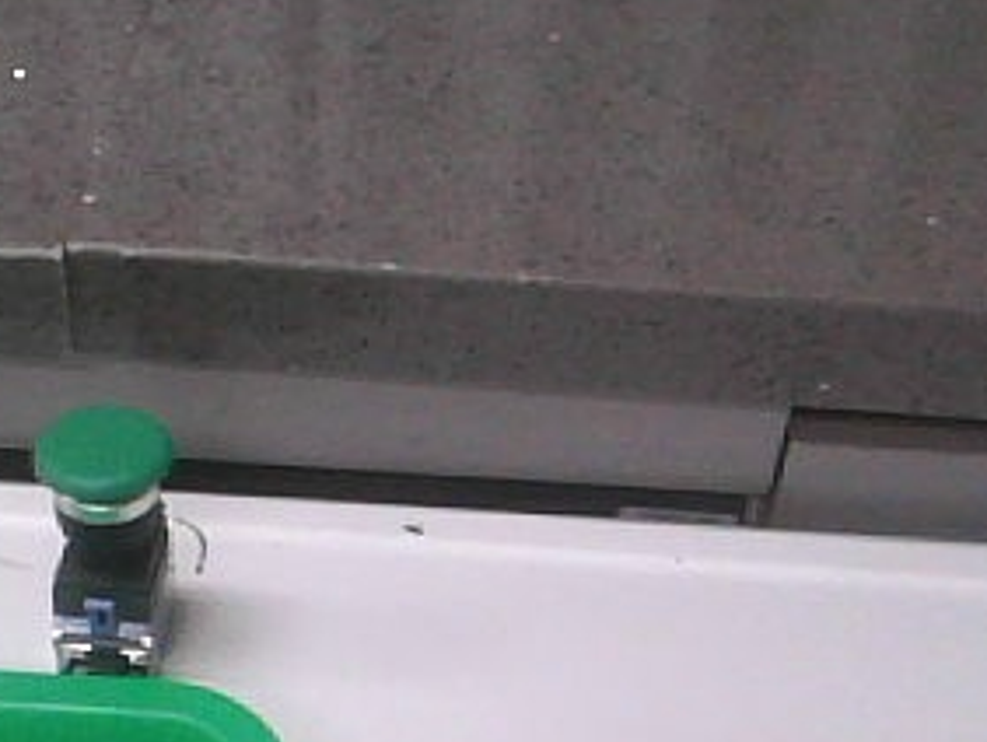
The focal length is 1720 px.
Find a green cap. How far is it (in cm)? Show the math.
Location: (110, 453)
Endpoints: (36, 456), (173, 456)
Apparent size = 173 - 36 = 137 px
Actual size ≈ 3.7 cm
Distance = focal length * actual size / apparent size = 1720 * 3.7 / 137 = 46.5 cm
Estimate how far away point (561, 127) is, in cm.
57.7
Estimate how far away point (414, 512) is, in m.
0.570
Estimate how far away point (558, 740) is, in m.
0.494
